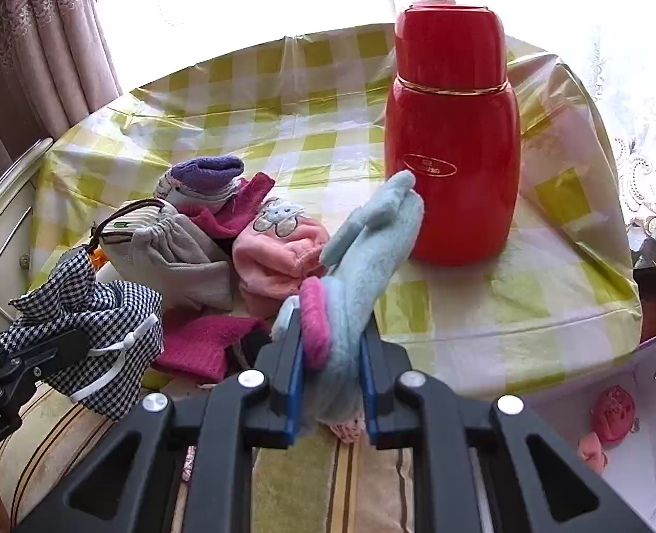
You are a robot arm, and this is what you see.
Give an estimate of the distance between the plush mouse at (366, 242) and the flask at (455, 132).
Answer:
approx 5.4 inches
closer to camera: the flask at (455, 132) or the houndstooth pouch at (89, 315)?
Answer:
The closer one is the houndstooth pouch.
Camera distance of the plush mouse at (366, 242)?
Answer:
Close to 5.2 inches.
For the point at (363, 181) and the point at (313, 476), whose distance to the camera is larger?
Answer:
The point at (363, 181) is further.
Between the point at (309, 330) and the point at (302, 82), how much farther out is the latter?
Answer:
18.2 inches behind.
At what distance from the camera does the point at (267, 495) appear?
Answer:
I'd say 6.2 inches.
Find the depth of the point at (560, 374).
Answer:
That's 8.1 inches.
